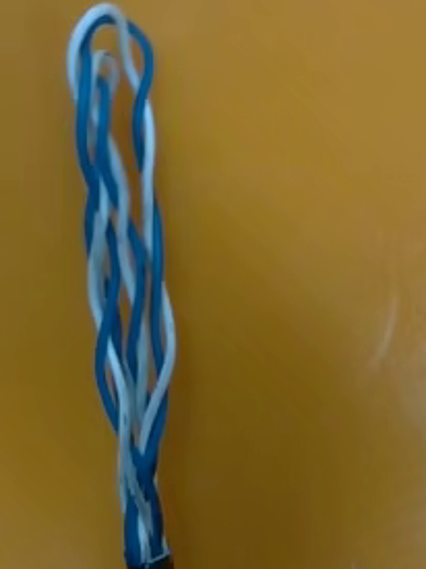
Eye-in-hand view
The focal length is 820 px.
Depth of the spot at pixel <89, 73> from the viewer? Looks like 9.2 centimeters.
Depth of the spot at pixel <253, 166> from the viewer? Looks like 9.5 centimeters.
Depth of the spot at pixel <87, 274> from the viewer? Looks like 9.7 centimeters.
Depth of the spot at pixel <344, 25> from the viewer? Looks like 9.1 centimeters.
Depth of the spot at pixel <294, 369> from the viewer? Looks like 10.0 centimeters.
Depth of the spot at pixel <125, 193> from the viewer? Looks like 9.5 centimeters.
